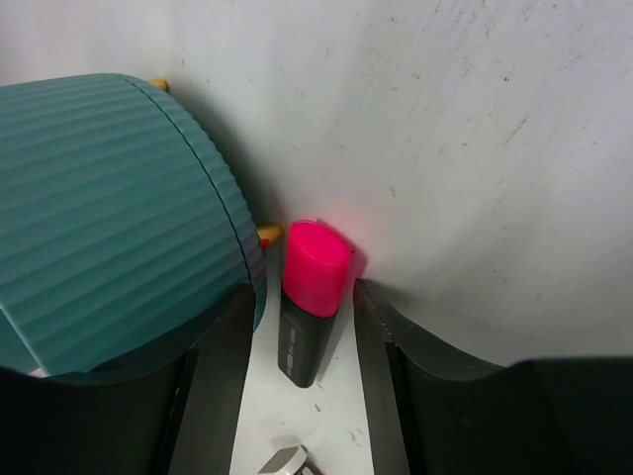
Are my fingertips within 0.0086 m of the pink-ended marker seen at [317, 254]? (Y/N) N
